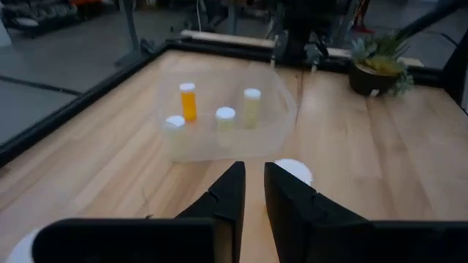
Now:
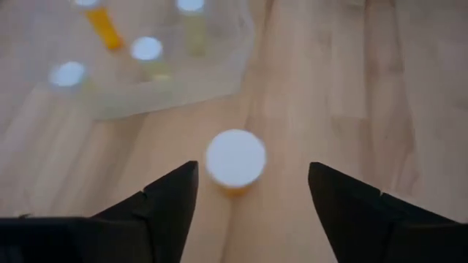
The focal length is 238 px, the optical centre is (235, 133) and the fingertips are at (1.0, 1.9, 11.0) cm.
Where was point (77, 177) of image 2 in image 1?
[157, 198]
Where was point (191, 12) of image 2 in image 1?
[252, 97]
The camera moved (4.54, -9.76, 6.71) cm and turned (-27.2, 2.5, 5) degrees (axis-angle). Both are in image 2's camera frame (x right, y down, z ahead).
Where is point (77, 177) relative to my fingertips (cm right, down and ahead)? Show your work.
Match in image 1: (157, 198)
Lens distortion: small
With the camera's turn undone = (157, 198) rotated by (27.2, -2.5, -5) degrees = (148, 90)
Disparity in y = 90 - 177 = -87 px
Pixels from centre = 90 - 133 = -43 px
Depth = (focal length * move down - pixels from centre * move ahead) / disparity = (238 * (-9.76) - (-43) * 6.71) / (-87) = (-2322.88 - (-288.53)) / (-87) = -2034.35 / (-87) = 23.4 cm
Right of the camera ~ -15.8 cm
Down from the camera ~ 4.4 cm
Offset = (right, down, depth) - fingertips = (-15.8, 4.4, 23.4) - (1.0, 1.9, 11.0) = (-16.8, 2.5, 12.4) cm
Would the fingertips close on that exact spot? no
